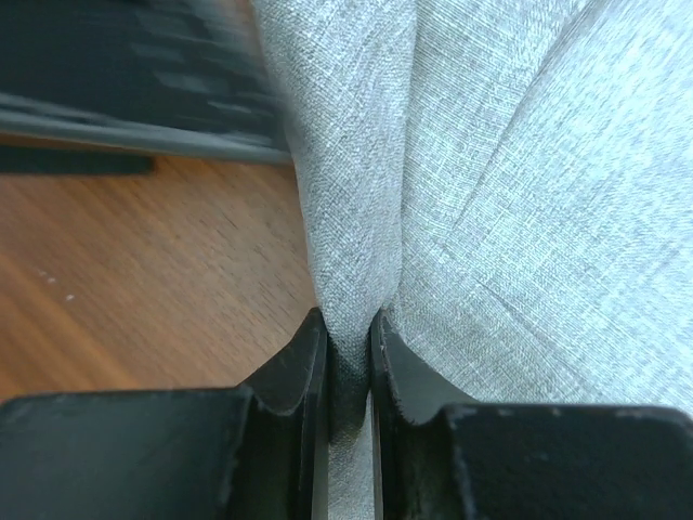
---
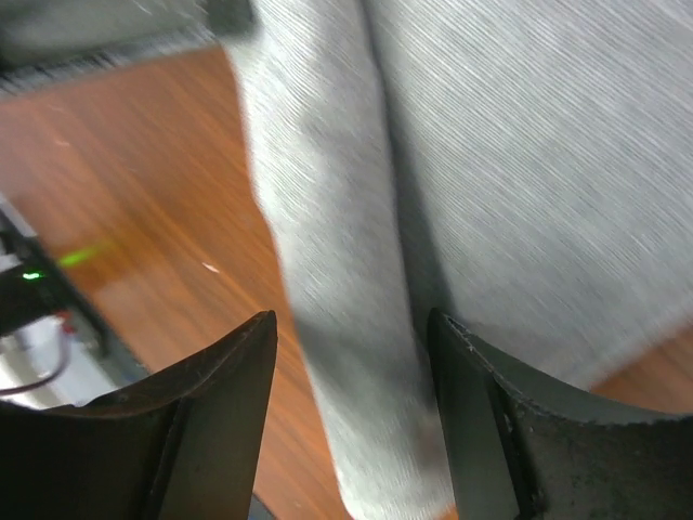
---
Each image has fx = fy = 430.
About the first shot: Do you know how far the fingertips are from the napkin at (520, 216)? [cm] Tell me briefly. About 7.1 cm from the napkin at (520, 216).
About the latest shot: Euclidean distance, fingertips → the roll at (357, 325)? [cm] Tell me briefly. Something like 2.3 cm.
